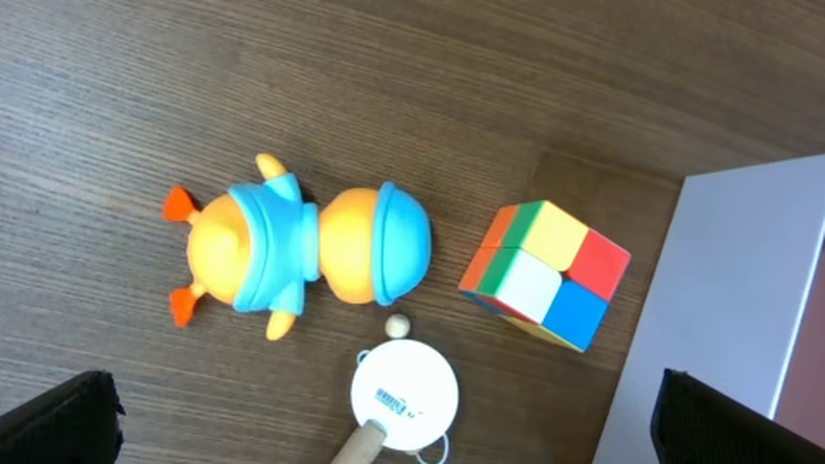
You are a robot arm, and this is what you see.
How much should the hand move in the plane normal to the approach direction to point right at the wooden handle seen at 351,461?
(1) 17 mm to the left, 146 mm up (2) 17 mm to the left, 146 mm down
2
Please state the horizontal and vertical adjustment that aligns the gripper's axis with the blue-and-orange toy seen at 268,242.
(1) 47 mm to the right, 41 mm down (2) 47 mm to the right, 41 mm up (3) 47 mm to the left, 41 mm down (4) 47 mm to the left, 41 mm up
3
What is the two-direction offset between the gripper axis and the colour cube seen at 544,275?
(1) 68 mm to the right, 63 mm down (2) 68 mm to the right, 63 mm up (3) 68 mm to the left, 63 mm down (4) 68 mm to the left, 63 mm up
1
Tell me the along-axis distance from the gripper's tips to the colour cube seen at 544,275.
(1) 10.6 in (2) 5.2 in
2
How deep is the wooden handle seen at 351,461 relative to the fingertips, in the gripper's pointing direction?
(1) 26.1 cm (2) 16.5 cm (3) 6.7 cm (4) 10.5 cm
4
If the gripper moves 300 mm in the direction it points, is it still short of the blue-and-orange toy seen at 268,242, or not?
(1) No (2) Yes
1
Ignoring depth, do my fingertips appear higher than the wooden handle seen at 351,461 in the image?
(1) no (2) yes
2
